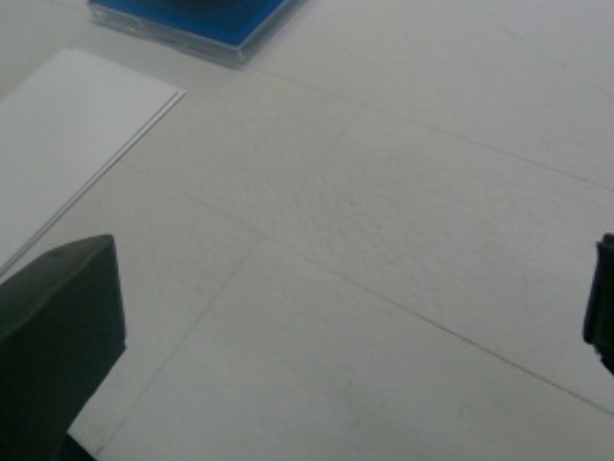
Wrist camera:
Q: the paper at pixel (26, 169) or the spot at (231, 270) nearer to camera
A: the spot at (231, 270)
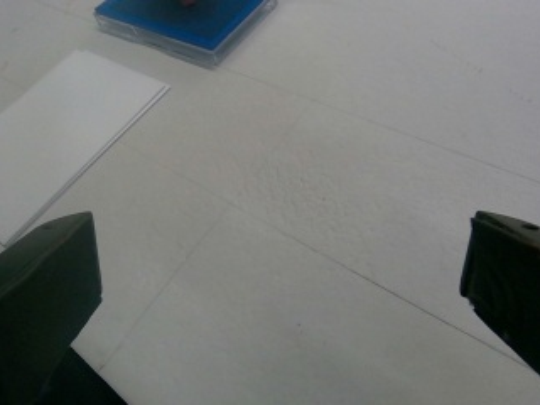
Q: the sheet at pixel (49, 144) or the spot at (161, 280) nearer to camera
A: the spot at (161, 280)
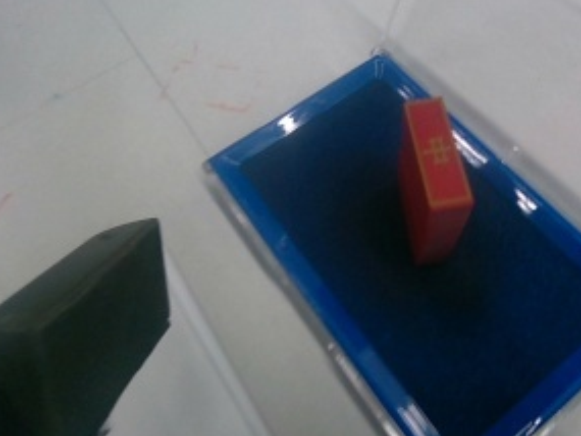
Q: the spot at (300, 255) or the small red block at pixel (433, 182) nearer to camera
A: the small red block at pixel (433, 182)
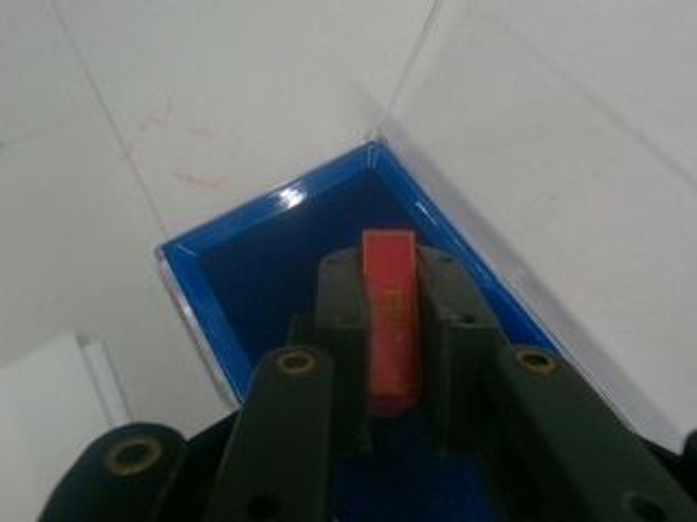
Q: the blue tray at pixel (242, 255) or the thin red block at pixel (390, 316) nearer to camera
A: the thin red block
